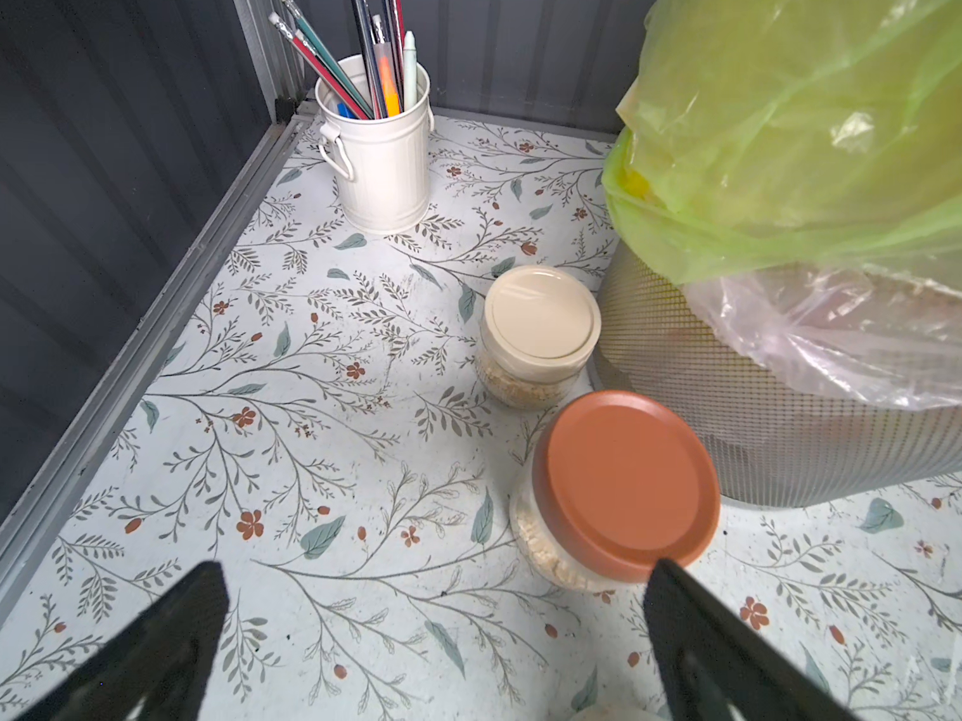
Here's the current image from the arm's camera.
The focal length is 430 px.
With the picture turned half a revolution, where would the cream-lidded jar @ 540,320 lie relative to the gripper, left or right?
Left
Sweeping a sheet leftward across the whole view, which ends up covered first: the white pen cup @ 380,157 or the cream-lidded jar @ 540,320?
The cream-lidded jar
